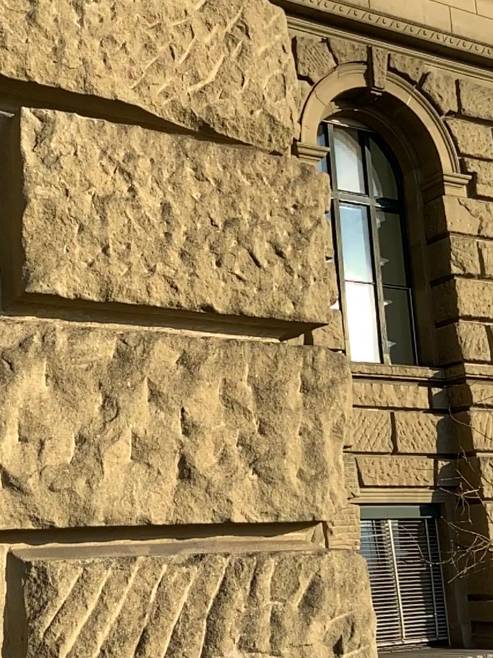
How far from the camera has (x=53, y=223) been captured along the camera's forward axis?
7.03 ft

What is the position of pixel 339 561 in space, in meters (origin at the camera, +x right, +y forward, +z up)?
(0.22, 2.29, -0.55)

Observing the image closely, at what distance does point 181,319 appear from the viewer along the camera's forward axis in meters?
2.25

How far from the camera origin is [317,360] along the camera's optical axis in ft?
7.89

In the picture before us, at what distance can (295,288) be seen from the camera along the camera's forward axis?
8.04ft

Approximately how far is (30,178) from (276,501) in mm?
928

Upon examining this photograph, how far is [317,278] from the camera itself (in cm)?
249

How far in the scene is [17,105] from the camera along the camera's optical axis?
2.18 meters

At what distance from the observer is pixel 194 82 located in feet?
8.22

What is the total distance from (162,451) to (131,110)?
0.85 m

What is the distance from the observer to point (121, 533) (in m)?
2.10

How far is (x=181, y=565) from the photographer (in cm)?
211

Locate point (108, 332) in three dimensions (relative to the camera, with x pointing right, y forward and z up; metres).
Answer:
(-0.31, 2.13, -0.01)

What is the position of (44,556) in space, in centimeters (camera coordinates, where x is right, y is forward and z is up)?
(-42, 197, -47)

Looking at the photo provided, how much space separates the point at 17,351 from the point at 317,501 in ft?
2.62
